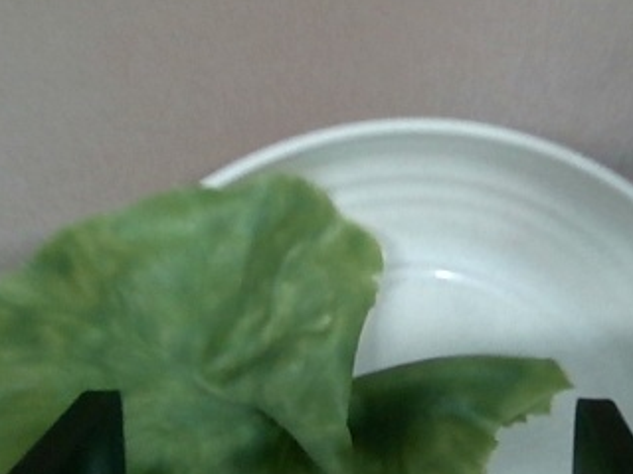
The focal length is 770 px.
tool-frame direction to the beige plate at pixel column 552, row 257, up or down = Up.
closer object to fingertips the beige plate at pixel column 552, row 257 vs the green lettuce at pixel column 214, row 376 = The green lettuce.
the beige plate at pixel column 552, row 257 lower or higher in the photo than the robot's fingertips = Higher.
